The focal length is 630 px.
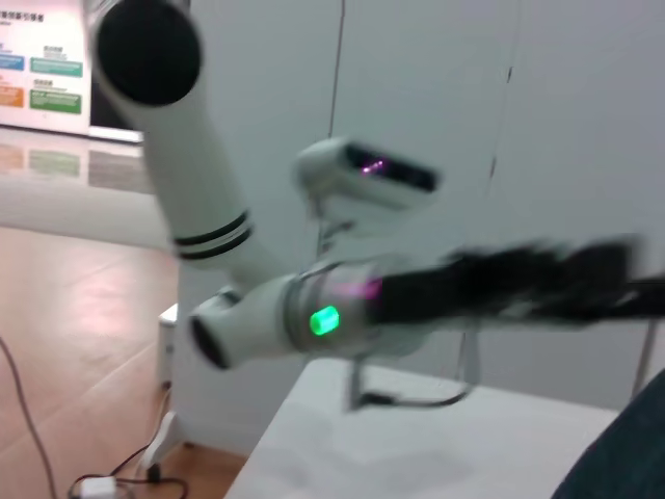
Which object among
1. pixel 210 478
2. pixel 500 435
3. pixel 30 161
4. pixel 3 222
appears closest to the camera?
pixel 500 435

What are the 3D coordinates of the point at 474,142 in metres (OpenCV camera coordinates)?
(0.272, -0.219, 1.269)

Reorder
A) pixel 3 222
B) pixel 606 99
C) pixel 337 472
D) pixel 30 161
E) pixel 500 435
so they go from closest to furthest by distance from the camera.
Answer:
pixel 337 472, pixel 500 435, pixel 606 99, pixel 3 222, pixel 30 161

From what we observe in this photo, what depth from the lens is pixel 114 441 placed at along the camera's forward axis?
6.744ft

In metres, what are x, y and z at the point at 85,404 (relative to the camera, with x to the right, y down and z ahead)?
(-0.899, 0.543, 2.252)

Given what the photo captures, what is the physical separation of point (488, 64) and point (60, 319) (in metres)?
2.43

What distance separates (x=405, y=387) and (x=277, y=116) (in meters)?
0.84

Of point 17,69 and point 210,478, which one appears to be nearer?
point 210,478

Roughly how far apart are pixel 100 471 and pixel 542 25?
1.69 m

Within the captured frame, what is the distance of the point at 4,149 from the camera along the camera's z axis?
5378 mm

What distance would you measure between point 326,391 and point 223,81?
0.95 meters

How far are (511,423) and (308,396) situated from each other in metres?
0.22

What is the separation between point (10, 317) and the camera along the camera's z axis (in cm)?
288.3

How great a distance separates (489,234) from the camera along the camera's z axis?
4.288 feet

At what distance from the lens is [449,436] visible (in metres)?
0.62

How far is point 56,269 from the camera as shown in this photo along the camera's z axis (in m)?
3.62

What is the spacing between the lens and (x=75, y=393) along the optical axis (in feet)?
7.60

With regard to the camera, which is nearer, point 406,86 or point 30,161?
point 406,86

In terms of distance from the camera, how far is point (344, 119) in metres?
1.34

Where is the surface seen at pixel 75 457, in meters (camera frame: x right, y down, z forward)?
(-0.805, 0.629, 1.939)

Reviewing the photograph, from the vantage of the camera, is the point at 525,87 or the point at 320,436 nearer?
the point at 320,436

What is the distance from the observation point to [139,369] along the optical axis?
2573 mm

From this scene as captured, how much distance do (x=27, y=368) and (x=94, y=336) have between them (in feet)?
1.31
